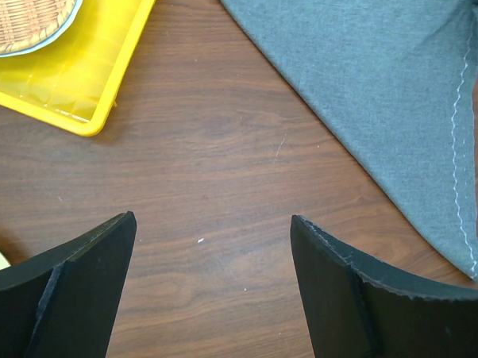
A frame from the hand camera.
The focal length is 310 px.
My fingers vs the yellow tray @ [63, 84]: how far apart, left to right?
Answer:
Left 18.5 cm.
fingers to the woven basket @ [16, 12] how far
Answer:
About 33.8 cm.
Quick check: fingertips to the yellow tray, along the approach axis, how far?
Answer:
About 23.7 cm.
